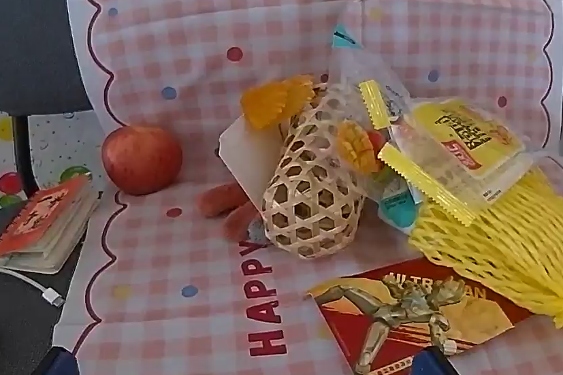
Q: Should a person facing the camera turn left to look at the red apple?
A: No
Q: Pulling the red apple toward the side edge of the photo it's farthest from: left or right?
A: Right
